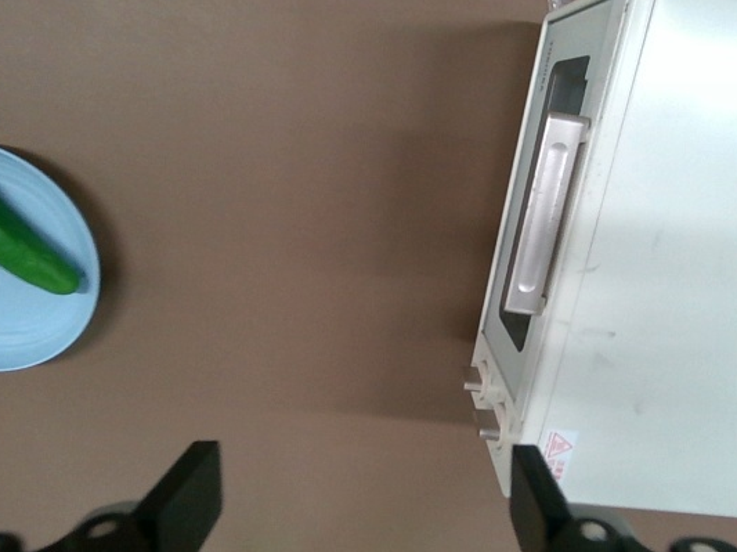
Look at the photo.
How far does the arm still need to advance before the fingertips are even with the silver handle at x=563, y=132? Answer in a sentence. -> That'd be 19.0 centimetres.
What vertical correction in the tool frame aligns the tool tip with the silver handle at x=563, y=132? Tell me briefly. -> 11.2 centimetres up relative to the gripper axis.
How far left/right must the TCP travel to sit in line with the silver handle at x=563, y=132? Tell me briefly. -> 10.4 centimetres right, roughly.
